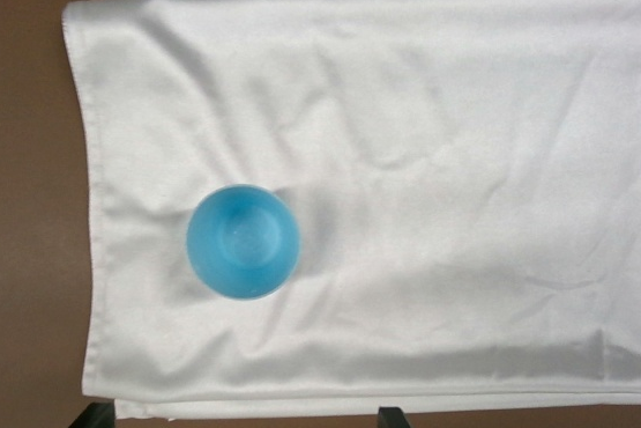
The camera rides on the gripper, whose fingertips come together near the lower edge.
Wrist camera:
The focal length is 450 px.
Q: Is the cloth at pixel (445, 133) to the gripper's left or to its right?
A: right
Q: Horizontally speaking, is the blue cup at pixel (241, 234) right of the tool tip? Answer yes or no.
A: no
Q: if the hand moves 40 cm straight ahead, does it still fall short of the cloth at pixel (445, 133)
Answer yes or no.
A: no
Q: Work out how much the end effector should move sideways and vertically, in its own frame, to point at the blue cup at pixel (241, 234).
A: left 0.016 m, up 0.063 m
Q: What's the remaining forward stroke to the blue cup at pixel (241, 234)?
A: 0.193 m
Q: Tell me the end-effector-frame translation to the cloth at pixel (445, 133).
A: right 0.151 m, up 0.146 m, forward 0.220 m
